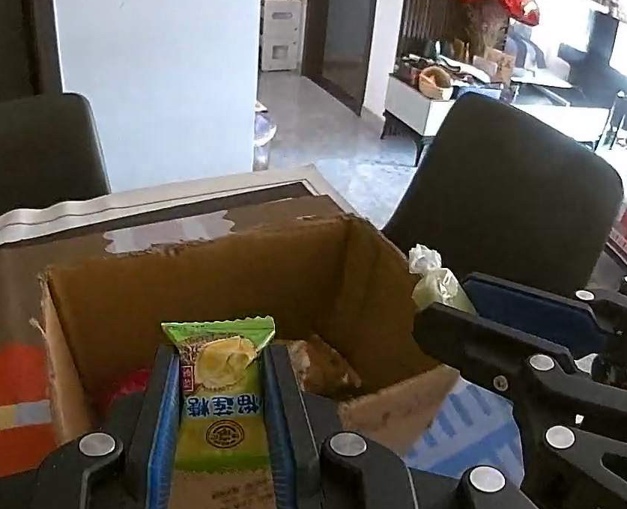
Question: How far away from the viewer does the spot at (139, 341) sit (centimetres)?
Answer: 32.4 centimetres.

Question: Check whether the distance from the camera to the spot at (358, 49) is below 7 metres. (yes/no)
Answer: Yes.

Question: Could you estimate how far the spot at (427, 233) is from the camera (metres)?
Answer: 0.868 metres.

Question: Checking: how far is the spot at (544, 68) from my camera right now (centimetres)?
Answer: 321.7 centimetres.

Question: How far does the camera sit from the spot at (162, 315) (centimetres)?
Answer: 31.8 centimetres.

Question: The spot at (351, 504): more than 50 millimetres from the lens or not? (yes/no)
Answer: Yes.

